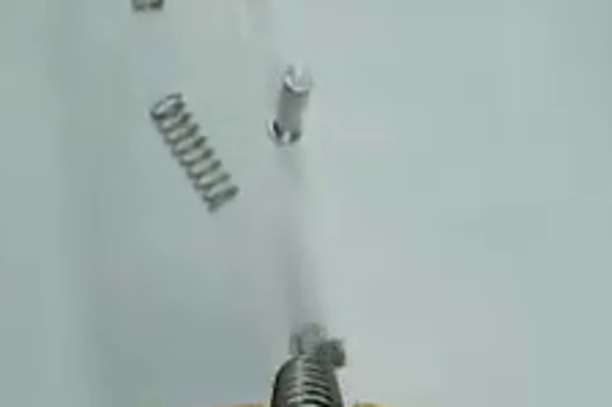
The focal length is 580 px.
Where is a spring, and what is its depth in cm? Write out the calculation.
Position in the image: (206, 176)
Opposite edges: (161, 99), (225, 204)
Apparent span = √((225 - 161)² + (204 - 99)²) = 123 px
Actual span ≈ 5.6 cm
Distance = focal length × actual span / apparent span = 580 × 5.6 / 123 = 26.4 cm
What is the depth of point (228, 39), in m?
0.270
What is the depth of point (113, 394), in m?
0.220
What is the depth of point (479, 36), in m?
0.284
